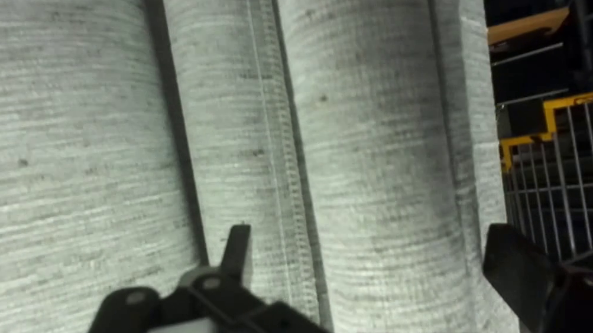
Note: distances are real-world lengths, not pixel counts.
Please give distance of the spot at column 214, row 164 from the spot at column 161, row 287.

5.9 cm

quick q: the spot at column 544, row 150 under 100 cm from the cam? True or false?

False

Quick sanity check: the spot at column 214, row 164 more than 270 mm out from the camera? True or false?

False

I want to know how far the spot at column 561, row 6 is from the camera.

312.3 cm

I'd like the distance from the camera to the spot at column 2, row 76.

16.7 cm

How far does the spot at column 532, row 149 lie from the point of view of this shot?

316.9 cm

